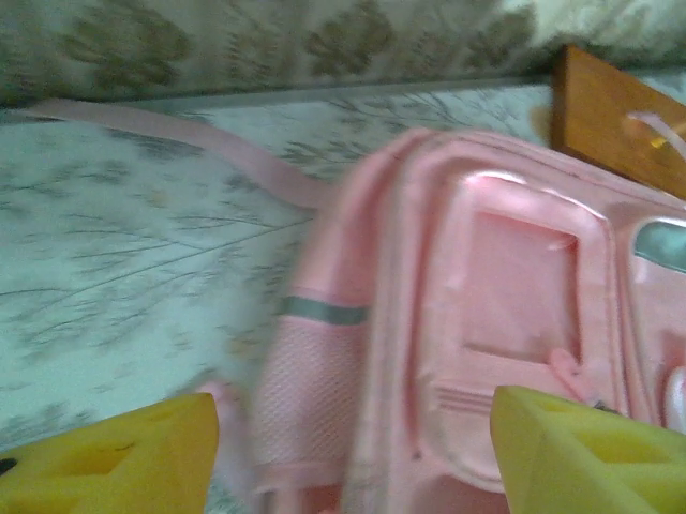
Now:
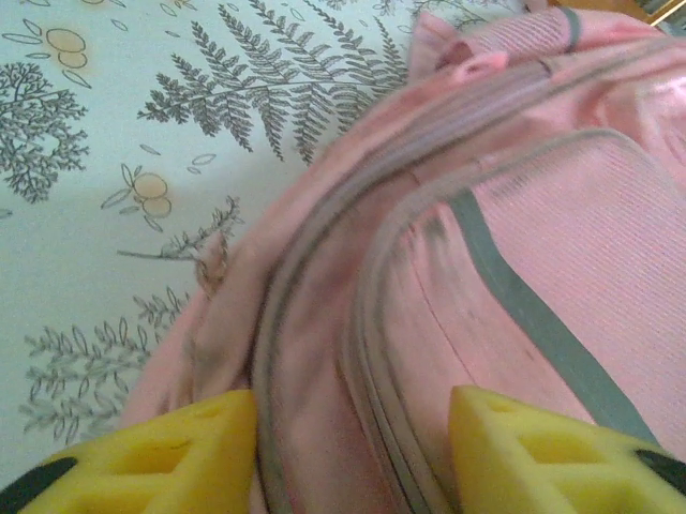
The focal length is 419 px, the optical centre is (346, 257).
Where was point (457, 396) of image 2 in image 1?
on the gripper
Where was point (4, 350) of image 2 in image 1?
out of view
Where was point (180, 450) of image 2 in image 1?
on the gripper
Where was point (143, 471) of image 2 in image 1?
on the gripper
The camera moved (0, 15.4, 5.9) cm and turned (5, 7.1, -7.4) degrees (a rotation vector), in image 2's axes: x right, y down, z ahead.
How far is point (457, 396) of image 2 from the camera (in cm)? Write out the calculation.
Match in image 1: it moves with the camera, so can't triangulate
Estimated depth ≈ 8.8 cm
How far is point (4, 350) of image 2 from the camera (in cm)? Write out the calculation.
Match in image 1: out of view, so can't triangulate
Estimated depth ≈ 10.7 cm
